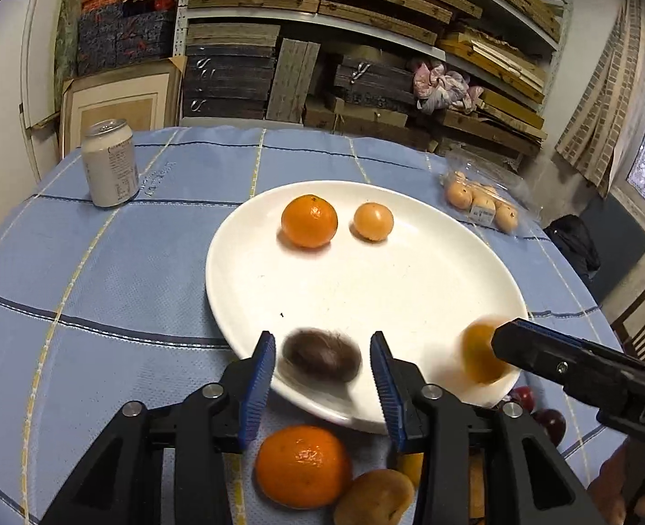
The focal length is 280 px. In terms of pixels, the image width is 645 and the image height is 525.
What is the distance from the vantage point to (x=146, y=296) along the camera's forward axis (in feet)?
0.602

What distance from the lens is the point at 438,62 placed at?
98.4 cm

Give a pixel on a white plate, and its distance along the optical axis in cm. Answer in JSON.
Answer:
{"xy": [413, 285], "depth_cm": 23.9}

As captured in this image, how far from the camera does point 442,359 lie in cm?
18.3

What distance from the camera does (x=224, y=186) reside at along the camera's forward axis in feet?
1.010

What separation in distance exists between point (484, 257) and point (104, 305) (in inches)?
13.53

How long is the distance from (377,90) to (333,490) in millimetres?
1321

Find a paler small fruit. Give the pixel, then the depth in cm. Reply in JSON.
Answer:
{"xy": [373, 221], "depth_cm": 25.8}

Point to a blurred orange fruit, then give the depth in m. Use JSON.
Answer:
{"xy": [481, 353], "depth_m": 0.123}

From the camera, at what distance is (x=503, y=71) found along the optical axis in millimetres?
909

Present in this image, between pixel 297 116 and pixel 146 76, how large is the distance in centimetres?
71.3

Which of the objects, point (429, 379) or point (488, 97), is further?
point (488, 97)

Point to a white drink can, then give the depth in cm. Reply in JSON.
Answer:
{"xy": [110, 163], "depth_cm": 21.3}

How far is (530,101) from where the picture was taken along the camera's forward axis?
1.036 m

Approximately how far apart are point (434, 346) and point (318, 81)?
137.7cm

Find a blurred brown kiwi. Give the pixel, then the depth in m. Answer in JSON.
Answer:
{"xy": [323, 360], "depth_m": 0.137}

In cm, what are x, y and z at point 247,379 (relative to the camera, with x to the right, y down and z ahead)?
(-2.6, 3.9, 8.7)

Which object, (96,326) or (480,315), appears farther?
(480,315)

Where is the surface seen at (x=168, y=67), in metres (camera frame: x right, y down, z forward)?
(-0.618, -0.784, 0.790)

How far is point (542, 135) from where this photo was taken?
1095 mm

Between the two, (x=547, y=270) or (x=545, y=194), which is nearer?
(x=547, y=270)

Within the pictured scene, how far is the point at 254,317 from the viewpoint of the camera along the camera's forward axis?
178 mm
